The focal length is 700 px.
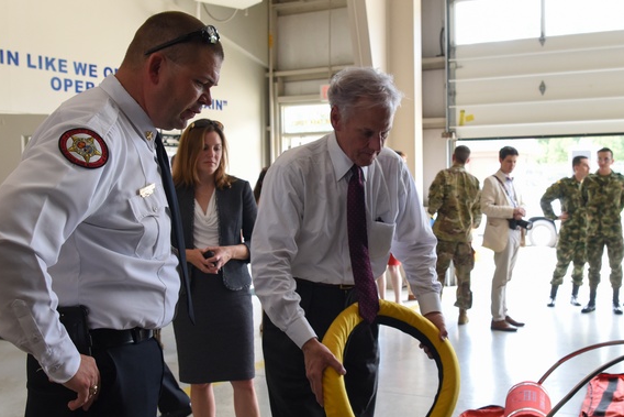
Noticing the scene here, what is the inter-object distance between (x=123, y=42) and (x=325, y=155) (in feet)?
24.4

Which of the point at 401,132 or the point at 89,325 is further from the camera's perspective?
the point at 401,132

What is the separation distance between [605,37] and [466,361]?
537 cm

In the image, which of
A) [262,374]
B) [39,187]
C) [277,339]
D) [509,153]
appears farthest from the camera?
[509,153]

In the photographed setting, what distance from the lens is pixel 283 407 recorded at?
83.3 inches

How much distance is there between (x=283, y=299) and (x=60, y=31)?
6.99 meters

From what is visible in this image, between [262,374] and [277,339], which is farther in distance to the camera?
[262,374]

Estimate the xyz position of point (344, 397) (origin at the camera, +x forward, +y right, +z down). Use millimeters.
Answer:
(1859, 88, 510)

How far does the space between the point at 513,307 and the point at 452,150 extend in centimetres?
284

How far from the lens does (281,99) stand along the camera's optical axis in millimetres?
11738

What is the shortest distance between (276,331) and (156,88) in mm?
860

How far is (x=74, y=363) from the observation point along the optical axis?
139 cm

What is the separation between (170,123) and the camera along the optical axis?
1692 mm

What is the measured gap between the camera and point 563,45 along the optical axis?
29.8ft

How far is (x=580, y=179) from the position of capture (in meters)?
7.93

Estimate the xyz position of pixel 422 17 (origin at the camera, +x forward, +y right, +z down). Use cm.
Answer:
(1016, 159, -272)

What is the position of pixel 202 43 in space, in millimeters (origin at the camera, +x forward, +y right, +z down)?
(1613, -237, -361)

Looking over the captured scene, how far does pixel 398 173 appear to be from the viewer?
233cm

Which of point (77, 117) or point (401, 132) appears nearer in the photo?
point (77, 117)

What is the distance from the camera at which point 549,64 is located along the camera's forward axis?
920cm

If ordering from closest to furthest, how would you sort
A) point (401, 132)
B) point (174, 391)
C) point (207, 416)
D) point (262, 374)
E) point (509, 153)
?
point (207, 416) < point (174, 391) < point (262, 374) < point (509, 153) < point (401, 132)

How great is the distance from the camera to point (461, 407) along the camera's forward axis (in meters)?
4.22

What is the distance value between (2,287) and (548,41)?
8999mm
